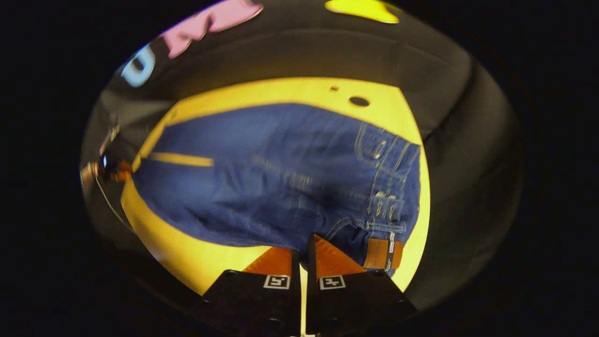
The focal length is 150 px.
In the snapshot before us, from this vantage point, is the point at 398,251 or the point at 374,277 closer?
the point at 374,277

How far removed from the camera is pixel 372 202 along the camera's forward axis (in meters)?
0.177

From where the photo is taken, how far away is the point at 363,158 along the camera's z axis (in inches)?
8.91

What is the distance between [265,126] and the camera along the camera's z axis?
0.299 metres

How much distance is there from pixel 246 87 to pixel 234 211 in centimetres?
47.2

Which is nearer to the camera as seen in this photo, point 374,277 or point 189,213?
point 374,277

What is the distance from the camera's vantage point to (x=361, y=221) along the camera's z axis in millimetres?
163

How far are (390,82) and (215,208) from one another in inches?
22.81

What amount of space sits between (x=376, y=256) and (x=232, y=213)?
7.79 inches

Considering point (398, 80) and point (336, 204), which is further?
point (398, 80)

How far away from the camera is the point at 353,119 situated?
0.279 m

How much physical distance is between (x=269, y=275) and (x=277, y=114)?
0.329 m

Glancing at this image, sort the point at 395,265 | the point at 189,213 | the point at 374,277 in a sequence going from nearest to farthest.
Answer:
1. the point at 374,277
2. the point at 395,265
3. the point at 189,213

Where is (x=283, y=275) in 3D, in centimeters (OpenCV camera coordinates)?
(-1.0, 6.6, 6.6)

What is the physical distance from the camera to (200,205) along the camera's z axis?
208 mm

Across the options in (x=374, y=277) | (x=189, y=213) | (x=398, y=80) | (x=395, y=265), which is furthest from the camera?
(x=398, y=80)

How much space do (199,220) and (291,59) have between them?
0.504 meters

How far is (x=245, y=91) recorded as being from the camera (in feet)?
1.350

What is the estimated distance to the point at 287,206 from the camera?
0.194 meters

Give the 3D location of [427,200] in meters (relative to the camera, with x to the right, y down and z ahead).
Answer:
(0.242, 0.061, 0.205)

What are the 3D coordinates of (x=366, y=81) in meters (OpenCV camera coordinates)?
(0.207, -0.325, 0.358)

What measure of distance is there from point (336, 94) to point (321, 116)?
0.383 ft

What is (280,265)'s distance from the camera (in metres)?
0.080
